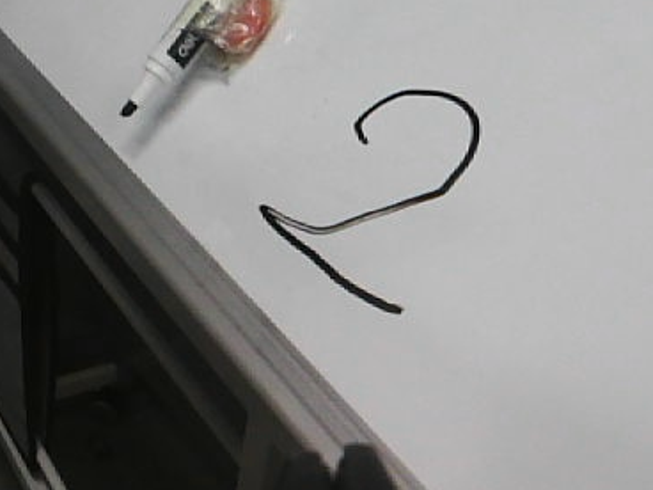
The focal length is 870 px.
[request] Depth to the grey metal edge rail @ (84, 190), please. Use inches. Tell me briefly.
[reply] Around 15.6 in.
[request] I'm trying to figure out if the uncapped marker @ (188, 23) or pixel (581, 249) is closer to the camera. Which? Tell me briefly.
[reply] Pretty sure it's pixel (581, 249).
[request] How far apart, point to point, are the uncapped marker @ (188, 23) and the grey metal edge rail @ (84, 190) in inches? Tell me briefly.
[reply] About 3.6 in apart.
[request] Roughly how far is pixel (281, 208) from pixel (479, 139) in the actual scene in inches? Tell me briefly.
[reply] It comes to 3.1 in.
[request] How far does the camera sit from pixel (151, 31) in inches? Tell me briefly.
[reply] The camera is 16.4 in from pixel (151, 31).
